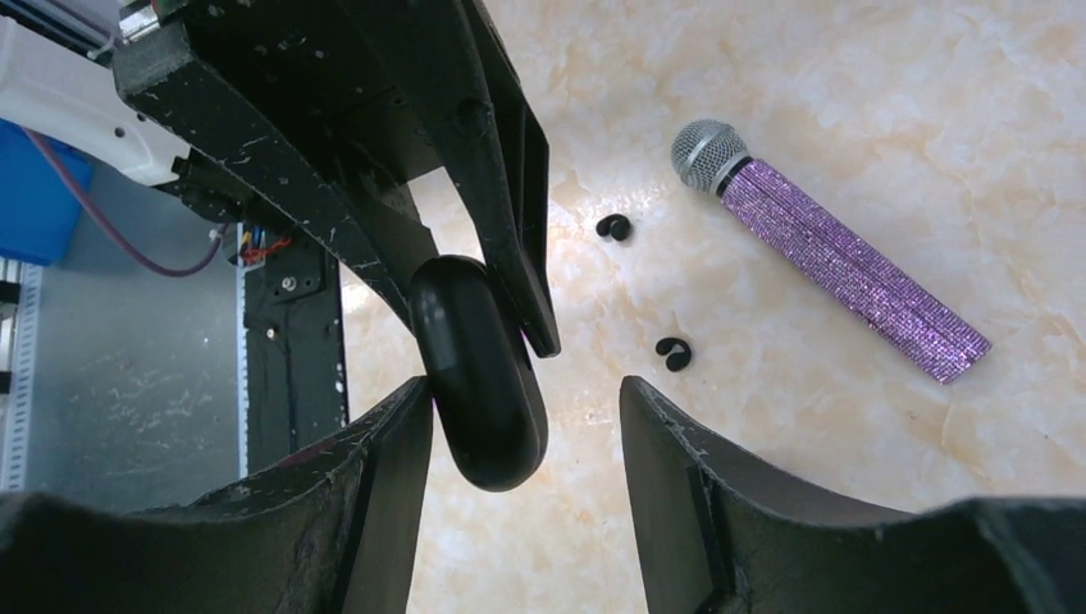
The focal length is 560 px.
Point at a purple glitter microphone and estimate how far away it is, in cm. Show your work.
Position in the image: (717, 169)
Edge pixels: (680, 132), (964, 369)
Apparent size = √((964 - 680)² + (369 - 132)²) = 370 px
Physical size ≈ 23.2 cm
Distance from the camera = focal length × physical size / apparent size = 560 × 23.2 / 370 = 35.1 cm
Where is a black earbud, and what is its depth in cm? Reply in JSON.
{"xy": [669, 344], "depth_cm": 41.1}
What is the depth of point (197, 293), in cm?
60.6
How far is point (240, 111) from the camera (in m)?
0.12
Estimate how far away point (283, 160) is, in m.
0.14
